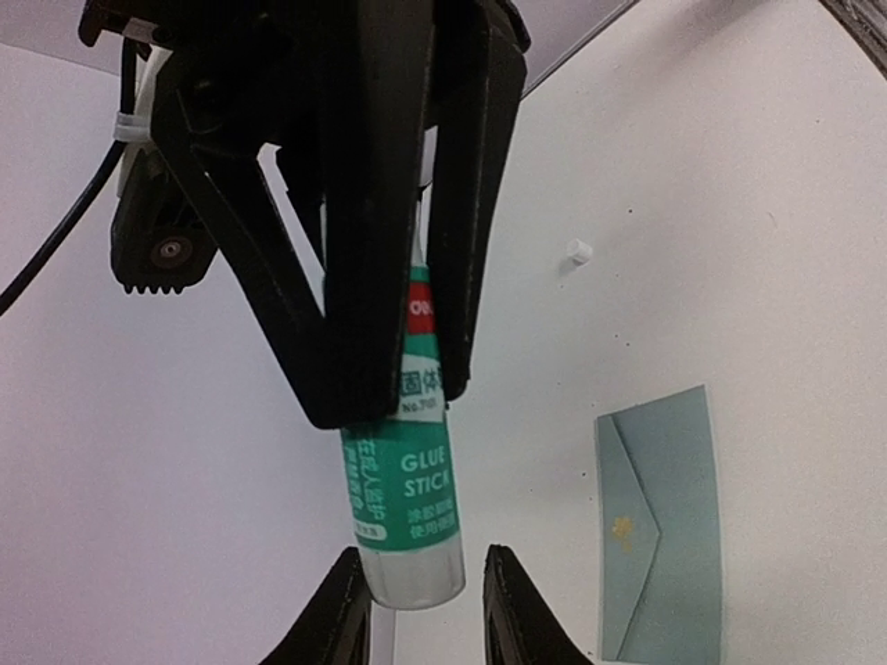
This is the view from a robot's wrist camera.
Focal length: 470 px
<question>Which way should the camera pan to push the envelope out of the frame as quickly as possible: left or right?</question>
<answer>left</answer>
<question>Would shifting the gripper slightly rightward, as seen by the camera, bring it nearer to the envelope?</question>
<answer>yes</answer>
